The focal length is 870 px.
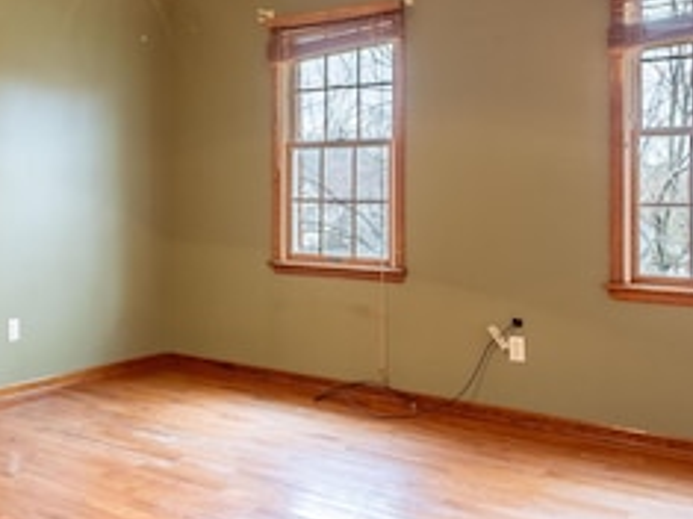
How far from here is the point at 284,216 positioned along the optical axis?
17.5 feet

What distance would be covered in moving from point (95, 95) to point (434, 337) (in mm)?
2443

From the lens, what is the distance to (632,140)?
431 cm

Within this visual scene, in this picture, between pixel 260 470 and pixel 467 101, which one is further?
pixel 467 101

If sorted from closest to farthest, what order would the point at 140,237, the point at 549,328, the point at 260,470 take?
the point at 260,470, the point at 549,328, the point at 140,237

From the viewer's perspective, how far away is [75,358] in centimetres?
511

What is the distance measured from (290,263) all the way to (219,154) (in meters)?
0.86

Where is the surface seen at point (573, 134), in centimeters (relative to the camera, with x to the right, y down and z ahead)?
(104, -61, 440)

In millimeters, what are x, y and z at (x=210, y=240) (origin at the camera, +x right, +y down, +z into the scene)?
(-892, -129, 5580)

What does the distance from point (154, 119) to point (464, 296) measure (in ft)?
7.55

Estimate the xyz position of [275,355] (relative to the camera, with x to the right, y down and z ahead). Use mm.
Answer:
(-458, 572, 5385)

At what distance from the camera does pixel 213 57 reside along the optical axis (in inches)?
216

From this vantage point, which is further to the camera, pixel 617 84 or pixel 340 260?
pixel 340 260

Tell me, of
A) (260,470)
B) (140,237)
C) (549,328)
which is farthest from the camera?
(140,237)

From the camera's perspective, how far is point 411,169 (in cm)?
484

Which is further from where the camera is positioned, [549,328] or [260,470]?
[549,328]

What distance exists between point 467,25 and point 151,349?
2.81 m

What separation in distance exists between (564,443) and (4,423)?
2.68 m

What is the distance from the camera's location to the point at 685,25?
4.13 m

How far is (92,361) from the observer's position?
5235 mm

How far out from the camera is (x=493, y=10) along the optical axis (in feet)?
15.0

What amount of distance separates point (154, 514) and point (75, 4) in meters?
3.18

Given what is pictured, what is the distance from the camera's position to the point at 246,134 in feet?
17.7
